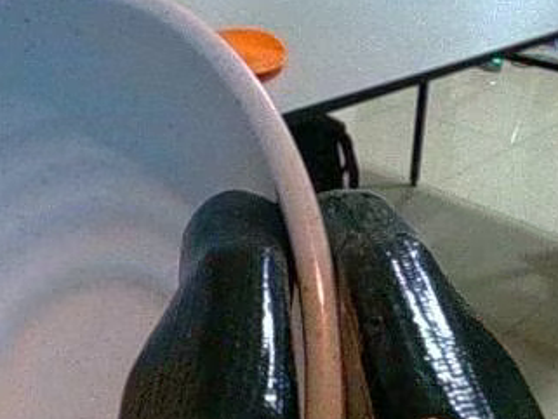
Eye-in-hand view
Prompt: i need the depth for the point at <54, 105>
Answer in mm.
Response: That's 143 mm.

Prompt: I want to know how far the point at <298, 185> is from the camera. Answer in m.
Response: The depth is 0.083 m.

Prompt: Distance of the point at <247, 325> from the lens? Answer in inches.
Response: About 2.6 in.

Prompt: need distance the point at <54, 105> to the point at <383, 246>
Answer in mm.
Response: They're about 91 mm apart.

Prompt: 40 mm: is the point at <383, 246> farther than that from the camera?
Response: yes

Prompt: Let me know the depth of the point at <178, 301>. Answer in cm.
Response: Estimated at 7.2 cm.

